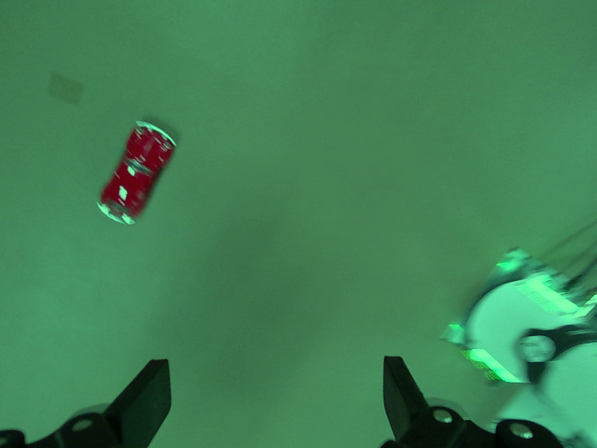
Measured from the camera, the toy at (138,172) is 39 cm away.
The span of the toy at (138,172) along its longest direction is 12 cm.
